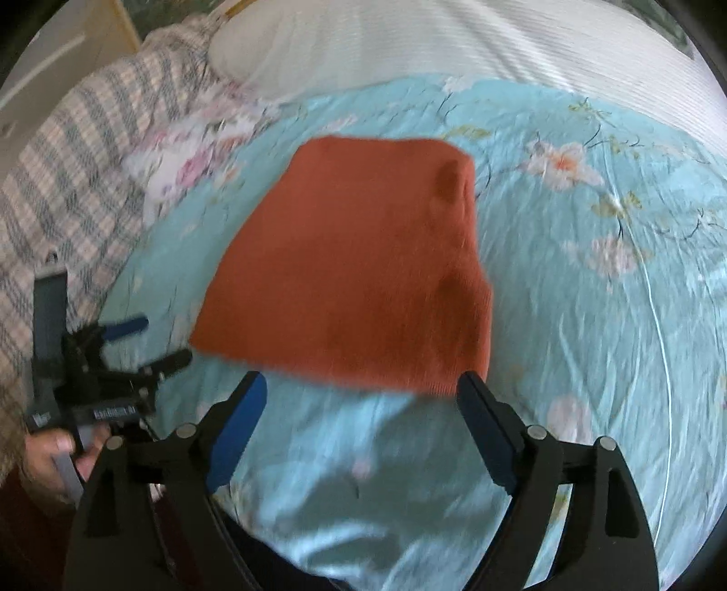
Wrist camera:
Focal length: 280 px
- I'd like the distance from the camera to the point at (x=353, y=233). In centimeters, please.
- Approx. 20.7cm
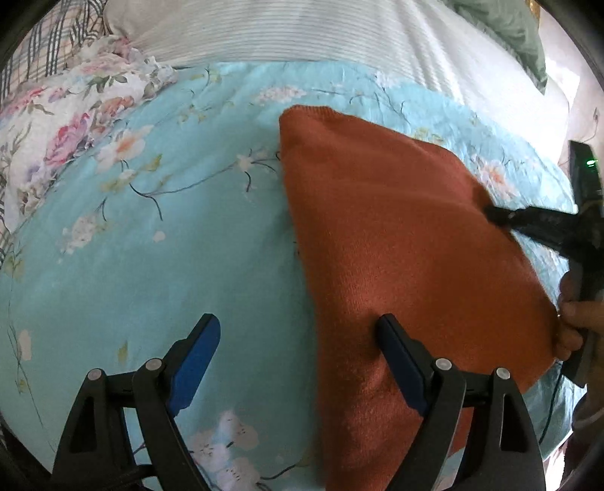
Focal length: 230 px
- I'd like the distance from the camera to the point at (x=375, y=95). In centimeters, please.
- Approx. 30.9cm
